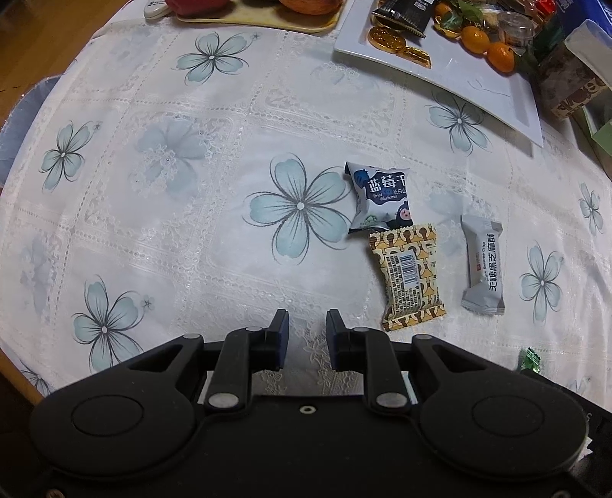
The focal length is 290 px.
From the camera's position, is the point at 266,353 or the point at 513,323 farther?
the point at 513,323

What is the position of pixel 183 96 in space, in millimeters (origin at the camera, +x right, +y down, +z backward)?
(-114, -138, -213)

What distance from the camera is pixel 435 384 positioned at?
67 mm

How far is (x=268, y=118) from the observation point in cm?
21.5

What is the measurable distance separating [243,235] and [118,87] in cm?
22.1

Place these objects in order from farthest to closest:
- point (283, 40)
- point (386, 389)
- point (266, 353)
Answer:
point (283, 40), point (266, 353), point (386, 389)

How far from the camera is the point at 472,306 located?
199 mm

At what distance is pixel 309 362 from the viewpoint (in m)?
0.189

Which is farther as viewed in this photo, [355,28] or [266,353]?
[355,28]

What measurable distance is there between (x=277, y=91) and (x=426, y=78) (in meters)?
0.140

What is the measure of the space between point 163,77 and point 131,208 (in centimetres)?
13.8

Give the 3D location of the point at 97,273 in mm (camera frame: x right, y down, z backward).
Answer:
(-171, 19, -184)

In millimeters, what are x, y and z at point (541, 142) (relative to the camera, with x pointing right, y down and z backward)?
(255, -118, -219)

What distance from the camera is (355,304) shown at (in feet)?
0.649

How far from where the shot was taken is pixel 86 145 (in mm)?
199

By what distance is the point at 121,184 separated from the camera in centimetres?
19.7

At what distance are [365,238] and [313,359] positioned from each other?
0.094m

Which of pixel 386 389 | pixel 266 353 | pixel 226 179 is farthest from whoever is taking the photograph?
pixel 226 179

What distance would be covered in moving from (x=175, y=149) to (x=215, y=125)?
3.9 centimetres

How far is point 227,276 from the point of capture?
19.3 cm

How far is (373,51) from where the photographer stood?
0.216 meters

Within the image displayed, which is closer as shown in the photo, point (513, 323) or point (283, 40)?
point (513, 323)

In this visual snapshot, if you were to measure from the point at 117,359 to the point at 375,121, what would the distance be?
289mm
